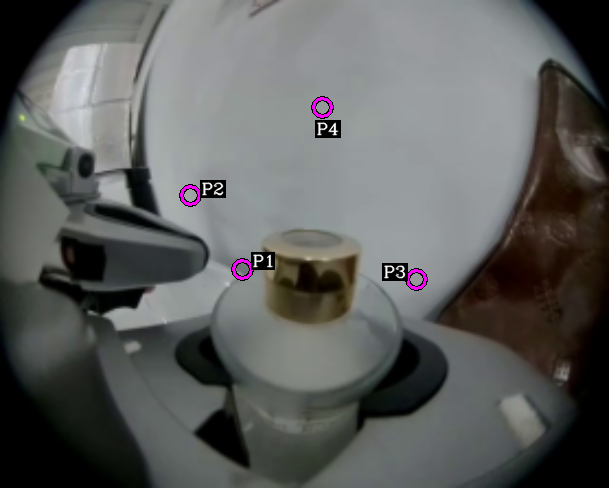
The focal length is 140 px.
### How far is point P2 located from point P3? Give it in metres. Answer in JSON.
{"result_m": 0.350}

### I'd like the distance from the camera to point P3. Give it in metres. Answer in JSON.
{"result_m": 0.100}

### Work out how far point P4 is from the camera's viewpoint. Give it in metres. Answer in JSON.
{"result_m": 0.085}

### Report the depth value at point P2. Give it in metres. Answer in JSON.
{"result_m": 0.220}

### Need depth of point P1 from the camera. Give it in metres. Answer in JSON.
{"result_m": 0.207}

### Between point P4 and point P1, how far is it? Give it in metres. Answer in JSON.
{"result_m": 0.219}

